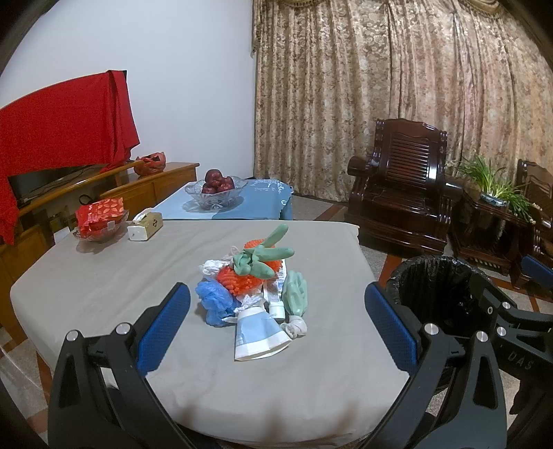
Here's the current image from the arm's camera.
Prompt: I'd like the distance from the camera to the point at (296,172).
A) 125 centimeters
B) 251 centimeters
C) 177 centimeters
Response: B) 251 centimeters

Prompt: The point at (203,172) or the point at (429,313), farther from camera?
A) the point at (429,313)
B) the point at (203,172)
Response: B) the point at (203,172)

Prompt: Is the point at (327,136) further back in the scene than the point at (389,219)?
A) No
B) Yes
Response: B) Yes

